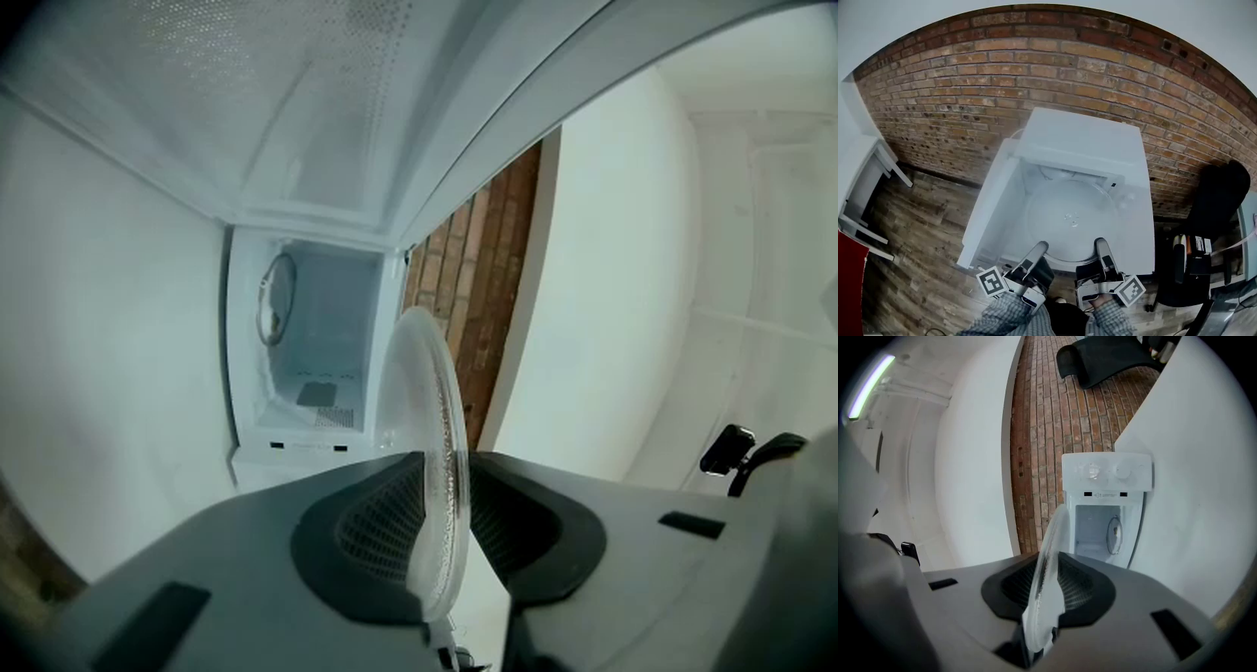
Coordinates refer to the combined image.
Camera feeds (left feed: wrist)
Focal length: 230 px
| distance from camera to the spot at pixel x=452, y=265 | 69cm. |
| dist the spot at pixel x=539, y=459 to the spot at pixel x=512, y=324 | 63cm. |
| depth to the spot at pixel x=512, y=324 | 70cm. |
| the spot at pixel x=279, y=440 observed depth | 32cm. |
